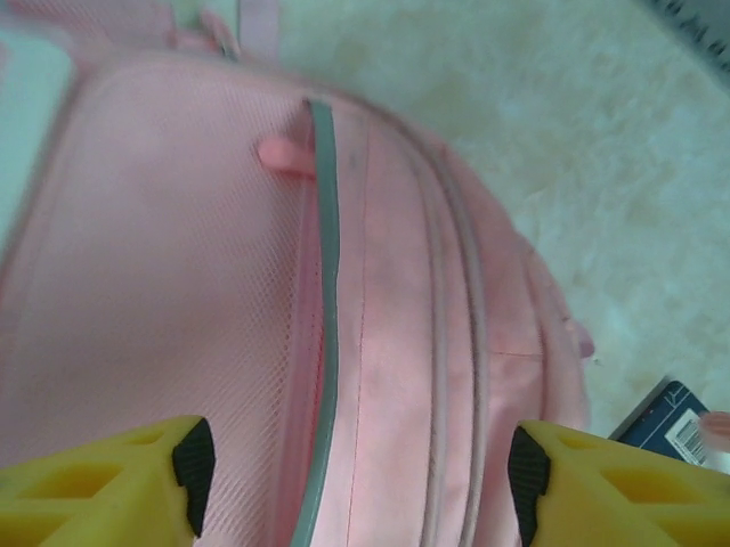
Measured from the camera, the surface at (306, 308) is 6.5 inches away.
Measured from the camera, the surface at (512, 149) is 13.2 inches away.
Measured from the camera, the surface at (251, 403) is 6.0 inches away.
